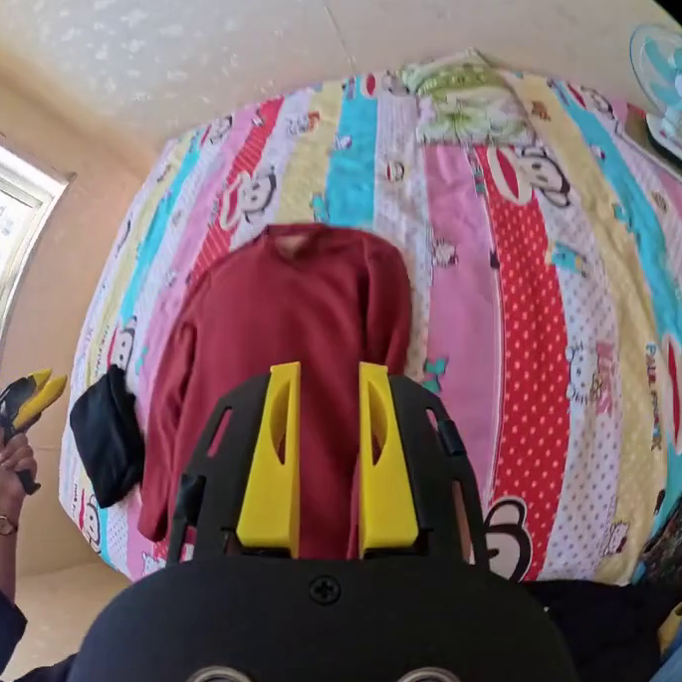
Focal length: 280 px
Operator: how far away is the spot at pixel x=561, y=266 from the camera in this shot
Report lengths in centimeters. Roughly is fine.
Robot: 37 cm
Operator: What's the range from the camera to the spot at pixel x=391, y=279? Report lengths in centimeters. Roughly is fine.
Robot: 42 cm
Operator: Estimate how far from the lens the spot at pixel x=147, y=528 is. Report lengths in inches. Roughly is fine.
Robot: 16 in
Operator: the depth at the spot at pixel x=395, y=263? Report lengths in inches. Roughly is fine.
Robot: 17 in
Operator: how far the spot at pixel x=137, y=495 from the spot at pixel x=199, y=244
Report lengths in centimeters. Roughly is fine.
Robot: 63 cm
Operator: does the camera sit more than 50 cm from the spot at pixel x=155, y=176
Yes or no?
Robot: yes
